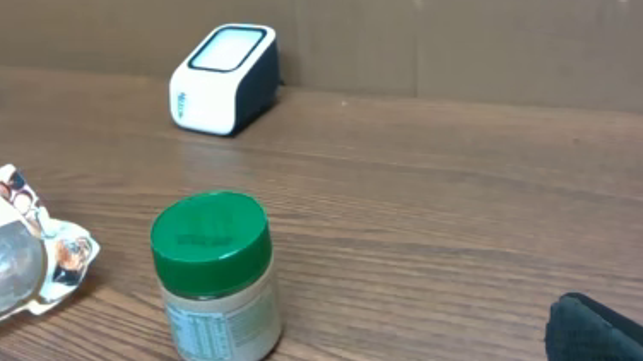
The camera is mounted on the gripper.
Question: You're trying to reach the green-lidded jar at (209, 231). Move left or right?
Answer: Left

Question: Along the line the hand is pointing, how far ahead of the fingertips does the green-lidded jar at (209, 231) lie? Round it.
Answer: Roughly 18 cm

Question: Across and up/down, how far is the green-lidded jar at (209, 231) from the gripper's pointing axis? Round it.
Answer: 4 cm left, then 11 cm down

